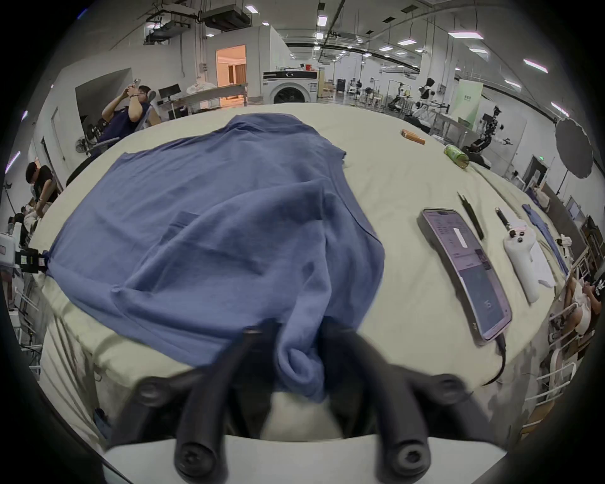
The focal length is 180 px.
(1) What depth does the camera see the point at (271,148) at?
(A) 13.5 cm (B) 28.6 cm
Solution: (B) 28.6 cm
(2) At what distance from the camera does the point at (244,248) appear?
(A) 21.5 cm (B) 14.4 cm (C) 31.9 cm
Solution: (B) 14.4 cm
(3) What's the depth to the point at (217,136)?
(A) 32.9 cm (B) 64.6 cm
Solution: (A) 32.9 cm
